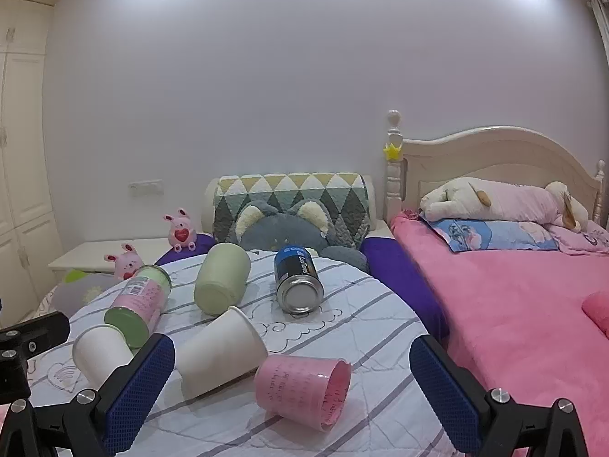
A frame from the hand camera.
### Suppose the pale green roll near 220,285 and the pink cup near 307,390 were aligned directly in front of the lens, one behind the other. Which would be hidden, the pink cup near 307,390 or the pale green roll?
the pale green roll

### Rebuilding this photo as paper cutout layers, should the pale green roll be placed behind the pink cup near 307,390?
yes

